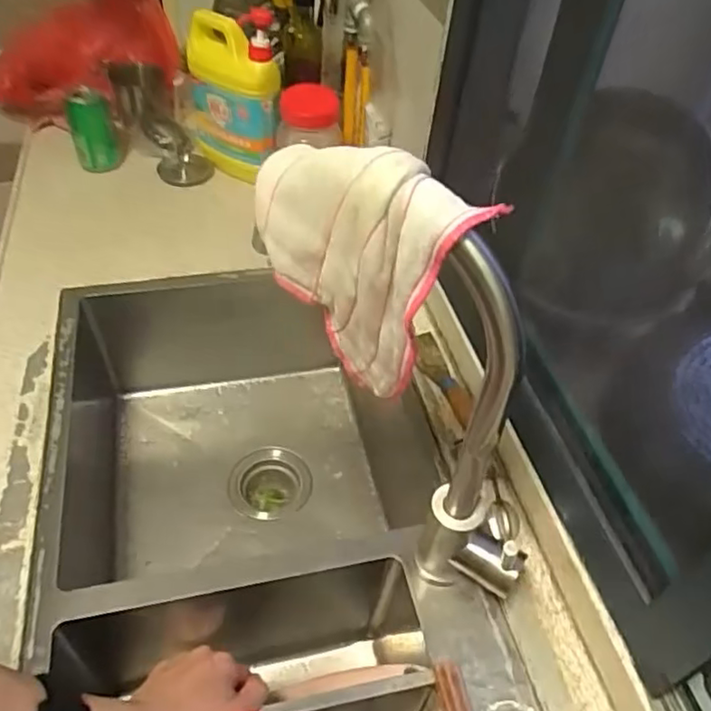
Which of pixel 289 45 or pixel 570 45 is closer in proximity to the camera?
pixel 570 45

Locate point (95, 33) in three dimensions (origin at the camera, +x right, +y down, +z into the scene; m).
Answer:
(-0.468, -0.579, 1.142)

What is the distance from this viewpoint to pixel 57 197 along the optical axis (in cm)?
94.9

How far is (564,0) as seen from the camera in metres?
0.58

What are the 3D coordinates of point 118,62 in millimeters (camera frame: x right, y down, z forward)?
(-423, -521, 1131)

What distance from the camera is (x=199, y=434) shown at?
0.91 meters

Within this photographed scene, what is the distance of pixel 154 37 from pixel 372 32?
1.549 feet

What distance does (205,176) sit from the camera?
1.00 metres

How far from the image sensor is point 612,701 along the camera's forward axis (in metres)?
0.52

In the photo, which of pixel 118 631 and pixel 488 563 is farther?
pixel 118 631

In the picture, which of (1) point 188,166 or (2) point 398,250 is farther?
(1) point 188,166

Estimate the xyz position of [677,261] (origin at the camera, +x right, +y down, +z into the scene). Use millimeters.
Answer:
(331, -96, 651)

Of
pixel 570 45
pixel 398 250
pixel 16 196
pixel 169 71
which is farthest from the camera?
pixel 169 71

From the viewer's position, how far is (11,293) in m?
0.80

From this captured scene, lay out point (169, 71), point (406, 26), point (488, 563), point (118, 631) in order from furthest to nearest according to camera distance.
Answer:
point (169, 71) → point (406, 26) → point (118, 631) → point (488, 563)

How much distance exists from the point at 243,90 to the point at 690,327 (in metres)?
0.65

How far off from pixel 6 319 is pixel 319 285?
51.8cm

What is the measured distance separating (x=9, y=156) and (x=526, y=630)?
147.9cm

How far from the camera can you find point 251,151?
937mm

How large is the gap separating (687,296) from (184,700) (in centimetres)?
56.9

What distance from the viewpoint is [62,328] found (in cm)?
75.2

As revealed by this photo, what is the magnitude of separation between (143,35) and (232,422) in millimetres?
693

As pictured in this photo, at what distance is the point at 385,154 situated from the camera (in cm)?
35.1
